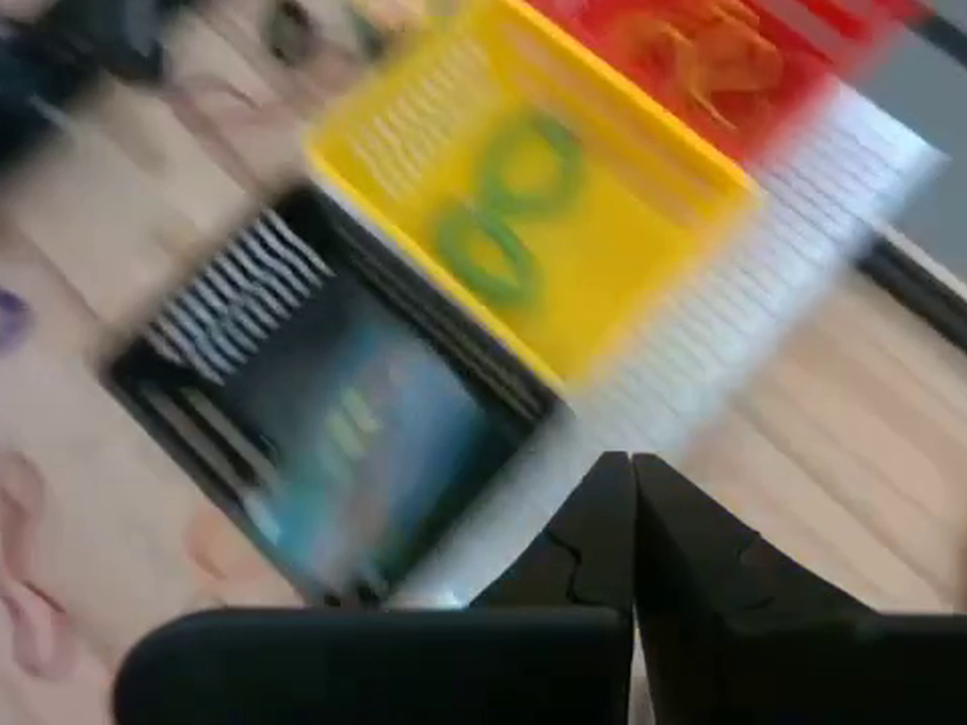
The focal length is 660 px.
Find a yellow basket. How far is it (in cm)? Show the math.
Location: (498, 73)
Opposite edges: (399, 63), (659, 288)
Apparent size = √((659 - 399)² + (288 - 63)²) = 344 px
Actual size ≈ 14.8 cm
Distance from the camera = focal length × actual size / apparent size = 660 × 14.8 / 344 = 28.4 cm
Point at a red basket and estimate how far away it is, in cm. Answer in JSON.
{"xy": [736, 61], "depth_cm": 31.6}
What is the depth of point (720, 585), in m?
0.064
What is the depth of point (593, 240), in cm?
30.6
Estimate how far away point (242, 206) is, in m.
0.474
